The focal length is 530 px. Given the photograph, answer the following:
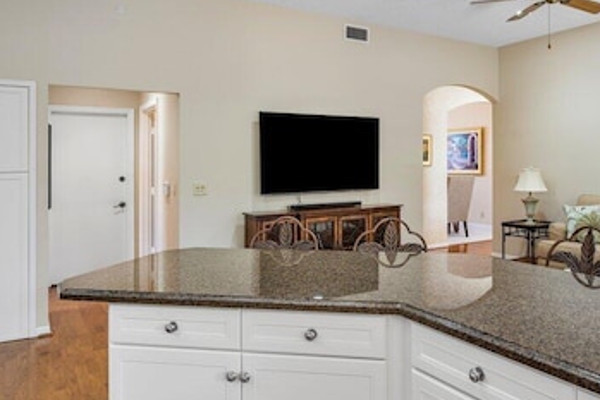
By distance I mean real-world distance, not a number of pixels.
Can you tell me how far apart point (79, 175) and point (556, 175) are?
17.0 ft

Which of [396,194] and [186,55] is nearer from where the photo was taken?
[186,55]

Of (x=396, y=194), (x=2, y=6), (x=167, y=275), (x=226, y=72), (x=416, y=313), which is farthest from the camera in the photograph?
(x=396, y=194)

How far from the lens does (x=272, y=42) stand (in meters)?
5.05

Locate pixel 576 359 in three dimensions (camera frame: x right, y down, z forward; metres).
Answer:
(0.59, 0.35, 1.09)

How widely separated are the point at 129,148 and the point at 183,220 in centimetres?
178

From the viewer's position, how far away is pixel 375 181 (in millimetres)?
5614

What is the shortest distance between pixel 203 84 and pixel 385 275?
3.28 m

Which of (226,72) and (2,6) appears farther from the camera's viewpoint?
(226,72)

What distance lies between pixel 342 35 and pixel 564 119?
2666mm

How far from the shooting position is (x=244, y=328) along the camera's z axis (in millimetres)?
1804

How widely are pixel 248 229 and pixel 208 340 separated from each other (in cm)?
308

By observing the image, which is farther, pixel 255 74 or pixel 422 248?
pixel 255 74

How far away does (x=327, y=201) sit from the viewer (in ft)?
17.8

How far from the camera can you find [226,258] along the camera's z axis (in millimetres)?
2490

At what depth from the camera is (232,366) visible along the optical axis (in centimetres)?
182

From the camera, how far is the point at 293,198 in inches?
208

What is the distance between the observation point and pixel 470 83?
6186mm

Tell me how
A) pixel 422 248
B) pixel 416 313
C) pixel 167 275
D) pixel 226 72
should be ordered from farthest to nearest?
pixel 226 72 → pixel 422 248 → pixel 167 275 → pixel 416 313

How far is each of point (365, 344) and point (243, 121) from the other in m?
3.60

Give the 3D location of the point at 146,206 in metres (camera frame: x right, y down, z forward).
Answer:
(-1.70, 0.06, 6.44)

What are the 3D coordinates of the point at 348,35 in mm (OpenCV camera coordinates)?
(505, -1702, 5402)

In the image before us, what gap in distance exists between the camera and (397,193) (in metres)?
5.82
